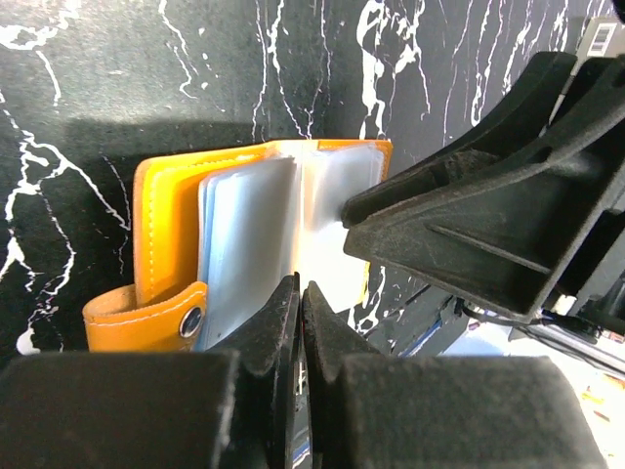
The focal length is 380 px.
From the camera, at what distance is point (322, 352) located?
0.255ft

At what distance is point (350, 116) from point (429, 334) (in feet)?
0.92

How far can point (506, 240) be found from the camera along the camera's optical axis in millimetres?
153

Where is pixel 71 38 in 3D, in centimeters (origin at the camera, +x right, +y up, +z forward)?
(-6.2, 5.3, 10.1)

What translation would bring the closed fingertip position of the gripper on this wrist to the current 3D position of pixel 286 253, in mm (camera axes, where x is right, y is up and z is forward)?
(-7, 12, 21)

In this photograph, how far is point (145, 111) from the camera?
0.12m

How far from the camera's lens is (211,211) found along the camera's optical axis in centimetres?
11.9

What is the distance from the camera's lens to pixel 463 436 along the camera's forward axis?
0.097 ft

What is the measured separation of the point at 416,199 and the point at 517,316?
2.41 inches

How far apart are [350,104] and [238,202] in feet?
0.29

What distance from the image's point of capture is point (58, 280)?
4.74 inches

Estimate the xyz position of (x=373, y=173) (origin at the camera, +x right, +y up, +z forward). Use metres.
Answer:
(0.036, 0.034, 0.206)

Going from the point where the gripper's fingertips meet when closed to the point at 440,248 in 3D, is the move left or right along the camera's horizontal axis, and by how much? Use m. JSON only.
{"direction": "right", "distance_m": 0.058}

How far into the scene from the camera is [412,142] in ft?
0.79

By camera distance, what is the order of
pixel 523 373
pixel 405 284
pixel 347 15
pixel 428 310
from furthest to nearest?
pixel 428 310
pixel 405 284
pixel 347 15
pixel 523 373

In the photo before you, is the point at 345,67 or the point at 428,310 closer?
the point at 345,67

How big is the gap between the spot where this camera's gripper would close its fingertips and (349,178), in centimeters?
6.8

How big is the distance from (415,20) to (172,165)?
163mm

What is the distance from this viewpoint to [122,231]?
0.425ft

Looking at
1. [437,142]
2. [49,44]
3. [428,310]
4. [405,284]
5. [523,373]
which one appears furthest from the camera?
[428,310]

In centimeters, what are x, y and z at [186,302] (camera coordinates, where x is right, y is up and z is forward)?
(-3.6, -2.0, 11.5)

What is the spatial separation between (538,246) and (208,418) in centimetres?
15.6

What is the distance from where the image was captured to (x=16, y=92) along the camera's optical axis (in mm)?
97

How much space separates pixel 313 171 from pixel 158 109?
7.1 cm

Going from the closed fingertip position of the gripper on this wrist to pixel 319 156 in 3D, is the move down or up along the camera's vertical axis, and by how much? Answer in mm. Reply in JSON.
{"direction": "up", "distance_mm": 55}

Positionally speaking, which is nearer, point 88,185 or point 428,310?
point 88,185
